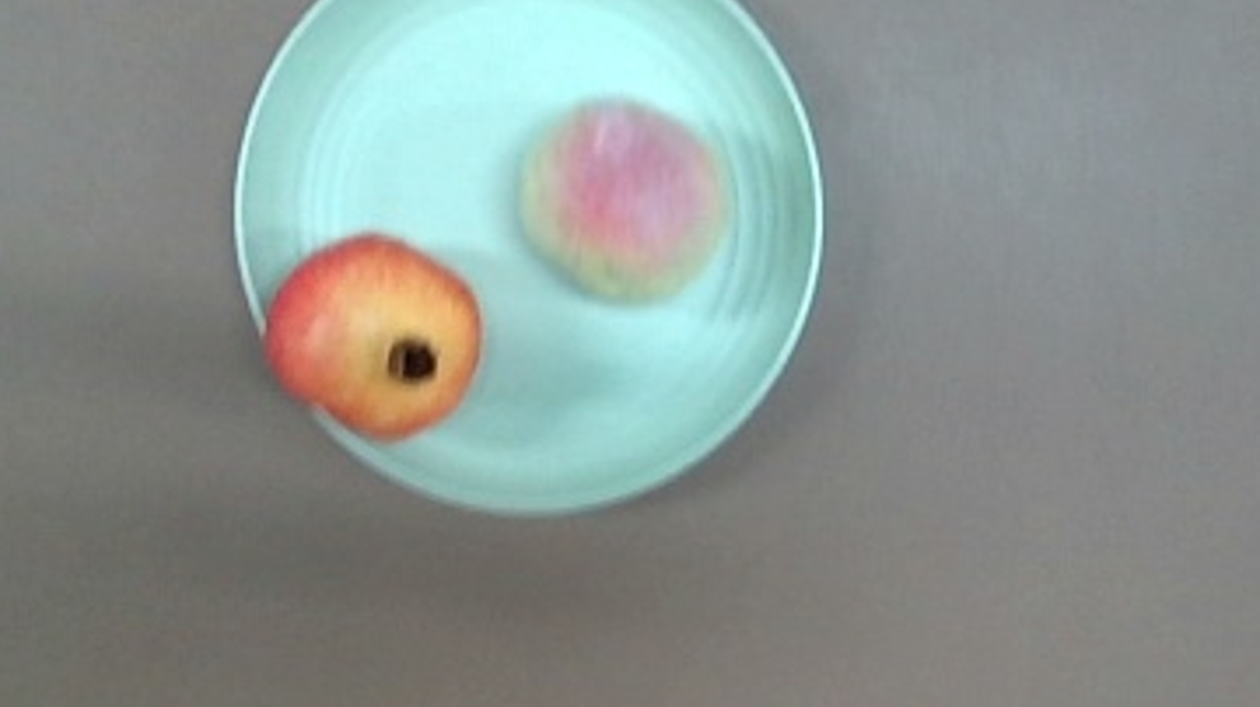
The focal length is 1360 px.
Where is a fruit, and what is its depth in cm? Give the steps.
Position in the image: (376, 327)
Edges: (284, 280), (468, 388)
Span in pixels = √((468 − 284)² + (388 − 280)²) = 213 px
True span ≈ 7.5 cm
Depth = focal length × true span / span in pixels = 1360 × 7.5 / 213 = 47.9 cm
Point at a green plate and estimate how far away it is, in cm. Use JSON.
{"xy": [407, 99], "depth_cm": 52.7}
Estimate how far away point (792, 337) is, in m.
0.521
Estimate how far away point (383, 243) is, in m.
0.487
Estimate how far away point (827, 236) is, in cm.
53.5
